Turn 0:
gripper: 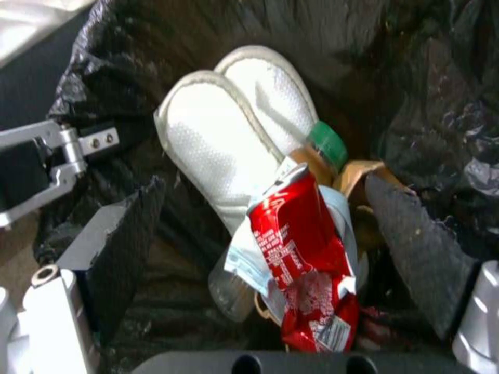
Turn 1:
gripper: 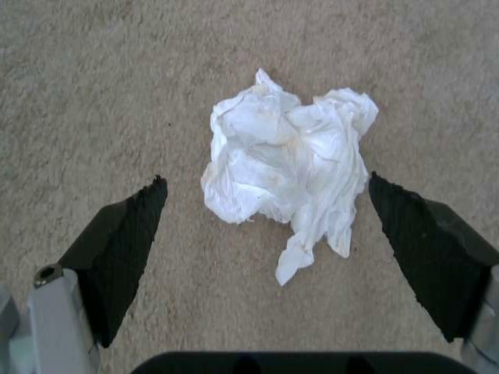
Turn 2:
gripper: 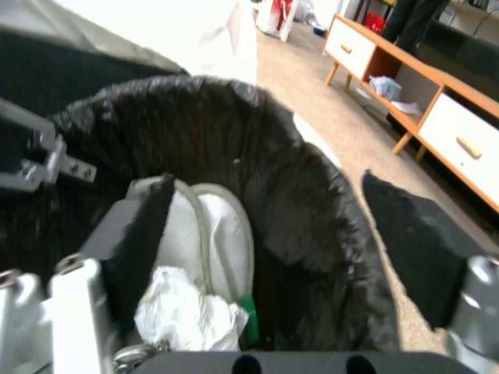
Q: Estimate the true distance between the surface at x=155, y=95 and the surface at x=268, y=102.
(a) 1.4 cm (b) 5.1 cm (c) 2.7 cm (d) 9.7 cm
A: (d)
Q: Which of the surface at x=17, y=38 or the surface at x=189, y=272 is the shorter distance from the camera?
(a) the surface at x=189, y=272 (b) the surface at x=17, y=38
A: (a)
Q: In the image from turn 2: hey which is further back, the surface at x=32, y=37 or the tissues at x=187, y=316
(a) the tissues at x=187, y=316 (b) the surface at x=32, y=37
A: (b)
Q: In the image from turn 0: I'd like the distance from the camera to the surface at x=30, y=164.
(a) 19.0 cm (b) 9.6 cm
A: (a)
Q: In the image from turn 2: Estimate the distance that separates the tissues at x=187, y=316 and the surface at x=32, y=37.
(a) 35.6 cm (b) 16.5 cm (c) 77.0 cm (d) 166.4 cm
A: (a)
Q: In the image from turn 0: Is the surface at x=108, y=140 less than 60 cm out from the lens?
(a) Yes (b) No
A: (a)
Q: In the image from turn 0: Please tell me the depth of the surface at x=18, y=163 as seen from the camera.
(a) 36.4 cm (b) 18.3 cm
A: (b)
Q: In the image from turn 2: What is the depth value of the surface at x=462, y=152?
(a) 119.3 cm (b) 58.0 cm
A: (a)
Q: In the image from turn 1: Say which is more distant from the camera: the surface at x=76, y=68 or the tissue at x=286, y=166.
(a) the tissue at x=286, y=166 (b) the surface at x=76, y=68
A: (b)
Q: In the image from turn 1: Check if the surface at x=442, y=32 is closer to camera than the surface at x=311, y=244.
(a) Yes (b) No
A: (b)
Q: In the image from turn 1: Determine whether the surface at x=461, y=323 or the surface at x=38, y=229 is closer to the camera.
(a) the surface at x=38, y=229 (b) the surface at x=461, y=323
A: (b)
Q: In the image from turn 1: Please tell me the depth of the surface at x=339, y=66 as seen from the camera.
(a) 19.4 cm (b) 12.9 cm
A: (a)
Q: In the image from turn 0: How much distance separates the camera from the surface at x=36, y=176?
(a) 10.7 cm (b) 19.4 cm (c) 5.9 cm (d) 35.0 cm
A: (b)
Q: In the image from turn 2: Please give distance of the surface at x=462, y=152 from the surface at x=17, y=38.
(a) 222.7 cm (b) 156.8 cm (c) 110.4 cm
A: (b)
